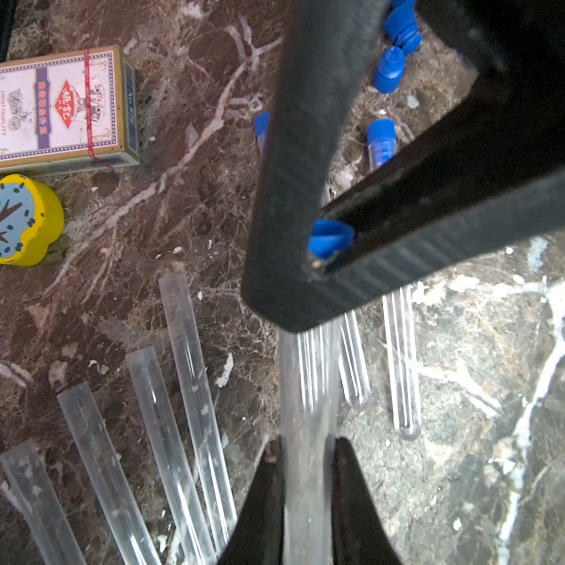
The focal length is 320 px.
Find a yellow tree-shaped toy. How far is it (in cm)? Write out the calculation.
Location: (12, 228)
Endpoints: (7, 264), (11, 174)
Size in the image = √((11 − 7)² + (264 − 174)²) = 90 px
Real size ≈ 4.9 cm
Distance = focal length × real size ÷ size in the image = 320 × 4.9 ÷ 90 = 17.4 cm
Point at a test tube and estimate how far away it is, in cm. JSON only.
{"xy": [78, 403], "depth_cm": 18.3}
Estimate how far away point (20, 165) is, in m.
0.182
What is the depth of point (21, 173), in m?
0.190
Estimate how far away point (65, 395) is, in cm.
18.2
